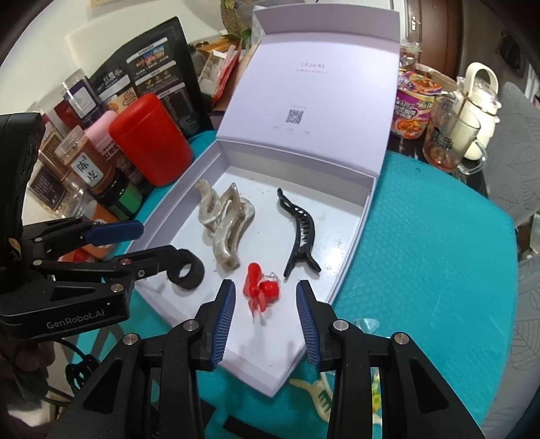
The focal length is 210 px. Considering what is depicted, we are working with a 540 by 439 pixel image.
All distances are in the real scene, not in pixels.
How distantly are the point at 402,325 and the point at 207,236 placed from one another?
0.251 meters

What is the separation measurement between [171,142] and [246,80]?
155mm

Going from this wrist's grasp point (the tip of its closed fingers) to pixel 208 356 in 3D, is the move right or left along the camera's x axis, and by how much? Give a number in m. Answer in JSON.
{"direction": "left", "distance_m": 0.021}

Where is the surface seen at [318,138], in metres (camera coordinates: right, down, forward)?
(0.059, -0.102, 0.209)

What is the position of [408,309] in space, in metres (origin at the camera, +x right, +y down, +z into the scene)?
(0.149, 0.083, 0.167)

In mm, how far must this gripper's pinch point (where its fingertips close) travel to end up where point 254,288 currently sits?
64

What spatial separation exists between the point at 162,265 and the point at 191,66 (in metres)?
0.343

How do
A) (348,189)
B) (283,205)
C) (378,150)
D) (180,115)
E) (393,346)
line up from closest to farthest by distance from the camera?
(393,346), (378,150), (348,189), (283,205), (180,115)

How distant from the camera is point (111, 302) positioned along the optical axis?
0.241 feet

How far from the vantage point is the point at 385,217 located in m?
0.221

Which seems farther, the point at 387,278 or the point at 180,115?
the point at 180,115

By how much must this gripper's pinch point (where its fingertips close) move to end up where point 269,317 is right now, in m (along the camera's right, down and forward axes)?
(0.003, 0.052, 0.068)

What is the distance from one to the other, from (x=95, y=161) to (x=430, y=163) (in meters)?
0.541

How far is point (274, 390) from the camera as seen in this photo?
0.118 meters

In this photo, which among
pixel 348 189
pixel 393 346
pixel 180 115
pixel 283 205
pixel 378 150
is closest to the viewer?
pixel 393 346

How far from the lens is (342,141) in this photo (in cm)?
19.8

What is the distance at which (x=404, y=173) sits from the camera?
233 millimetres

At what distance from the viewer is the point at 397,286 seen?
18.2 cm

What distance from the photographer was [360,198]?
0.223 metres

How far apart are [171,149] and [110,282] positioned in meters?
0.277

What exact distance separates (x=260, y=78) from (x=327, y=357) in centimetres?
32.0

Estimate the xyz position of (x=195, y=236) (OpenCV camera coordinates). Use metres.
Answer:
(-0.094, 0.009, 0.265)

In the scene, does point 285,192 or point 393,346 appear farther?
point 285,192

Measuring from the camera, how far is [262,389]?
120mm

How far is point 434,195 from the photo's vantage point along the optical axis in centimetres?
20.9

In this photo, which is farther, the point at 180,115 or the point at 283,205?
the point at 180,115

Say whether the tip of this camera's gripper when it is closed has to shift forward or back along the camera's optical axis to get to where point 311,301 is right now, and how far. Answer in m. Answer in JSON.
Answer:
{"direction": "back", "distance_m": 0.036}
